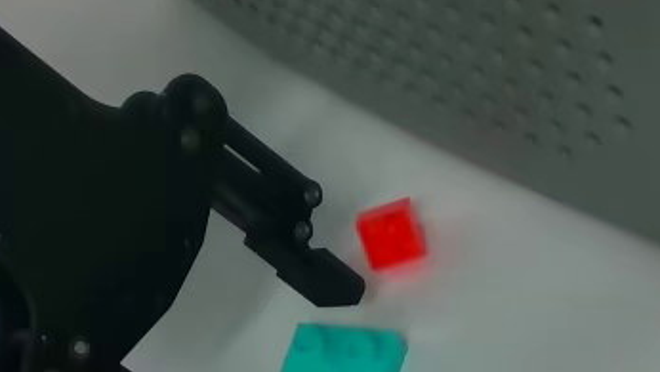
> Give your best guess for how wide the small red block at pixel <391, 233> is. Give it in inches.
0.7in, roughly.
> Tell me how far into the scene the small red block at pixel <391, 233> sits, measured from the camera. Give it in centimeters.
Roughly 32.8cm from the viewpoint.
